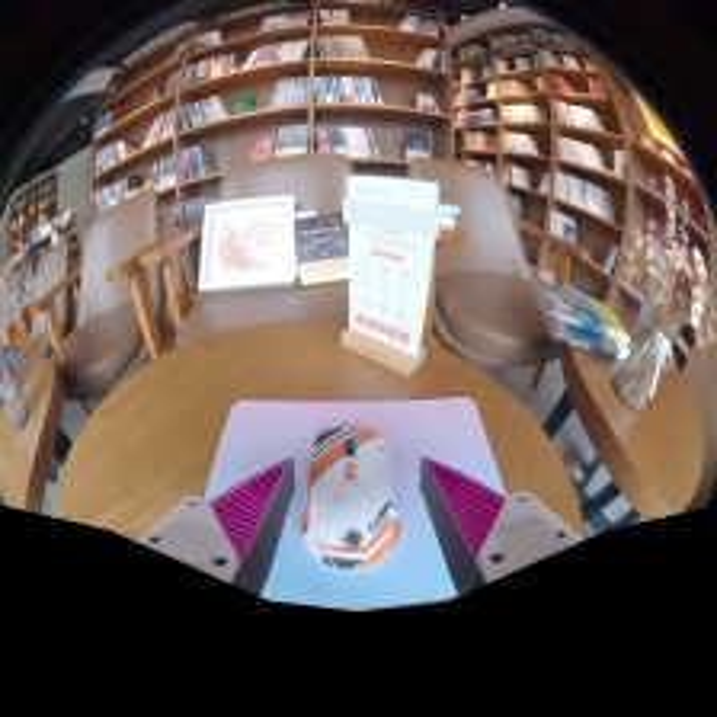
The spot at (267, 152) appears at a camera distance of 1.37 meters.
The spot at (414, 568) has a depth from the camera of 0.16 meters.
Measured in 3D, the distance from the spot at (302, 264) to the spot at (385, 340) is 0.50 meters.
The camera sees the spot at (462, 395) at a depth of 0.30 meters.
